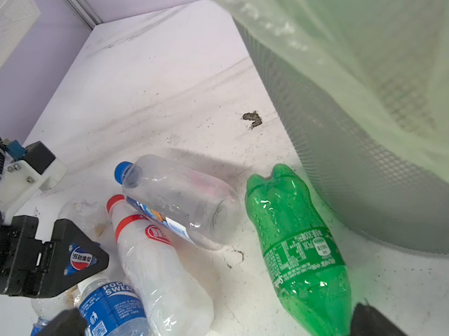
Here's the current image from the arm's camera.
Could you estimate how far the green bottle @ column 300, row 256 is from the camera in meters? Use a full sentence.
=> In this image, the depth of the green bottle @ column 300, row 256 is roughly 0.217 metres.
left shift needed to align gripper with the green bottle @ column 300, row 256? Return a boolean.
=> False
